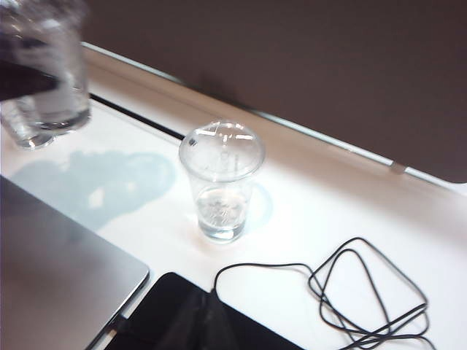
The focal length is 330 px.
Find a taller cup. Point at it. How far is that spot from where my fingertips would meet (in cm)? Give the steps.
Where the fingertips would meet: at (206, 303), depth ≈ 9.6 cm
Taller cup: at (220, 182), depth ≈ 33.9 cm
Forward = object depth - fingertip depth = 33.9 - 9.6 = 24.3 cm
Right of the fingertips ≈ -0.9 cm
Down from the fingertips ≈ -2.8 cm
Total distance = √(forward² + right² + down²) = √(24.3² + (-0.9)² + (-2.8)²) = 24.5 cm
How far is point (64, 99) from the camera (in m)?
0.289
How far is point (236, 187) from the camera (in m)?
0.355
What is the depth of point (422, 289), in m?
0.417
